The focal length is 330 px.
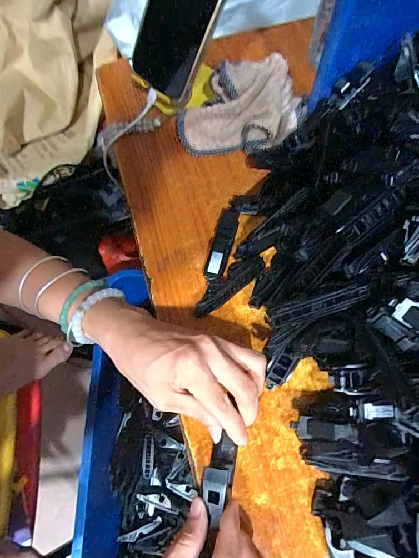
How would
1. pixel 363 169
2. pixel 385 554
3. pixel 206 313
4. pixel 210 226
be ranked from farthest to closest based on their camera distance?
pixel 210 226 > pixel 206 313 > pixel 363 169 > pixel 385 554

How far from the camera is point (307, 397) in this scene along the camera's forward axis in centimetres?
27.6

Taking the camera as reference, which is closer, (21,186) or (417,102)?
(417,102)

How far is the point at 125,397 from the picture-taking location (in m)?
0.63

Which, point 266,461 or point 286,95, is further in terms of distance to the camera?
point 286,95

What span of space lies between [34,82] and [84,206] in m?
0.31

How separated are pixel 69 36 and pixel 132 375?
2.504ft

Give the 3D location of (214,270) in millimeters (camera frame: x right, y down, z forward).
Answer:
(4, -8, 310)

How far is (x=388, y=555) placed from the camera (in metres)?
0.21

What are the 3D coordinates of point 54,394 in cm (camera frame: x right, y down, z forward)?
(-38.4, 28.7, 82.1)

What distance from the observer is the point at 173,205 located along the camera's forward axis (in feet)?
1.16

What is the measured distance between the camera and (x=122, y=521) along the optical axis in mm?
567

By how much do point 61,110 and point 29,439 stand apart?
70.6cm

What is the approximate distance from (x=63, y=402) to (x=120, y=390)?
0.29 m

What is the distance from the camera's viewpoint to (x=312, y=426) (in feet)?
0.79

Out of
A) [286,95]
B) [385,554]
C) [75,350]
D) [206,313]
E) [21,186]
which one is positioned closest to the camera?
[385,554]

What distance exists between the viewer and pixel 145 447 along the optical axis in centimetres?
60.7

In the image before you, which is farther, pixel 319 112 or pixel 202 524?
pixel 319 112

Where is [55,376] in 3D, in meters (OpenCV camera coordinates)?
(-0.382, 0.242, 0.822)

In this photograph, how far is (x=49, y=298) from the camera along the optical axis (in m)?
0.30

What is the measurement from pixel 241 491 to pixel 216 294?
0.15 m

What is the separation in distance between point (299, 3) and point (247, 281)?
620 millimetres

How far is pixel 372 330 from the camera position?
0.777ft
